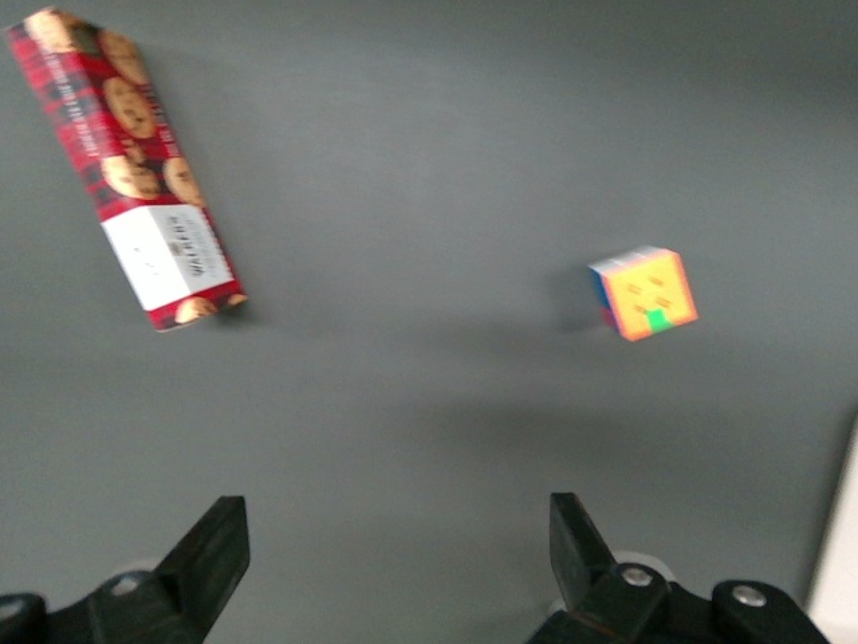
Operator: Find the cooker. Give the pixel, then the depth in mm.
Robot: This image doesn't seem to have a cooker in it.
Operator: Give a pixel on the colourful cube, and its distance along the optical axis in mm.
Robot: (644,293), 401 millimeters
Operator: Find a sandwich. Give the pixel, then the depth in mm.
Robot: I'd need a view that shows the sandwich, and this one doesn't.
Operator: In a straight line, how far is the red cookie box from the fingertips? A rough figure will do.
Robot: ~322 millimeters
